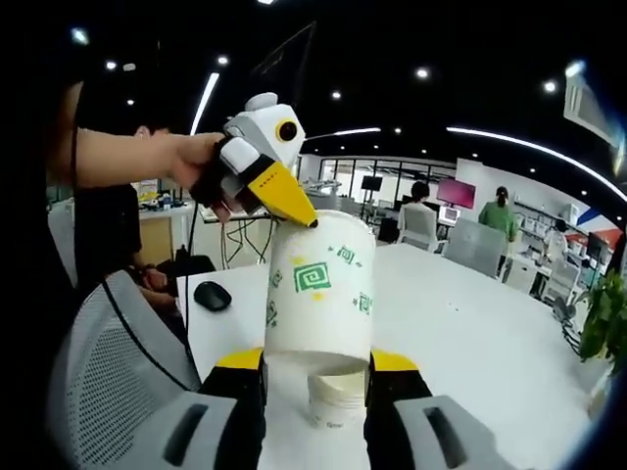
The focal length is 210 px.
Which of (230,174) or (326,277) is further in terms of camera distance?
(230,174)

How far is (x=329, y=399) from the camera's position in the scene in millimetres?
139

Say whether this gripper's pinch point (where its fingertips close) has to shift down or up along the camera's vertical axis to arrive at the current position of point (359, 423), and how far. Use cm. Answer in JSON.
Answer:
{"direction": "down", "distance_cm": 15.1}

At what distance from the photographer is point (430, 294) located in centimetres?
57.0

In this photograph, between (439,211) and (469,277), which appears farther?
(439,211)

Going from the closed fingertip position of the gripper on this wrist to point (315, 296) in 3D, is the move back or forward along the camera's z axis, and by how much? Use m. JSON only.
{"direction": "back", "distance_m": 0.028}

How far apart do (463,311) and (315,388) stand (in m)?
0.543

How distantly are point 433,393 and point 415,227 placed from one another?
83.91 inches

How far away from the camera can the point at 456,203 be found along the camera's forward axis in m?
2.433

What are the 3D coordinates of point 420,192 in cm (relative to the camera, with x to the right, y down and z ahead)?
(114.9, -64.9, 197.0)

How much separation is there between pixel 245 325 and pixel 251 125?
327 millimetres

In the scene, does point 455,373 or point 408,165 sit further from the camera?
point 408,165

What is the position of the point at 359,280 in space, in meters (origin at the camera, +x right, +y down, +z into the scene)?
(0.024, 0.015, 0.108)

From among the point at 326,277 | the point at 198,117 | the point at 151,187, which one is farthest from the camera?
the point at 151,187

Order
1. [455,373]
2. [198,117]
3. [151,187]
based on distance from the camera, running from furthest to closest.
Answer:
[151,187] > [198,117] > [455,373]

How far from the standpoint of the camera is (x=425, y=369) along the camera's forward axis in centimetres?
27.7

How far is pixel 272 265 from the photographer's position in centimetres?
12.3

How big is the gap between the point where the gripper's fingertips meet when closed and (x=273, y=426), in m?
0.168

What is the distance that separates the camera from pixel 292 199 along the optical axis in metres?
0.120

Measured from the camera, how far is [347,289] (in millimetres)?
103

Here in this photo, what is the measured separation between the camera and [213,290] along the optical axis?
0.399 metres

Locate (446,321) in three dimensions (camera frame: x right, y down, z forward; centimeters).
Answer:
(33.0, 17.5, 42.2)

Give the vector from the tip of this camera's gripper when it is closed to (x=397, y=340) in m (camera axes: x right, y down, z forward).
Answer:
(0.150, 0.118, 0.229)

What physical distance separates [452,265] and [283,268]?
108.8cm

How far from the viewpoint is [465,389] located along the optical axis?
0.715 feet

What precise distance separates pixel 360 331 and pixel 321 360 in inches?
0.95

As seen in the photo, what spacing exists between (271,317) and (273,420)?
0.187 m
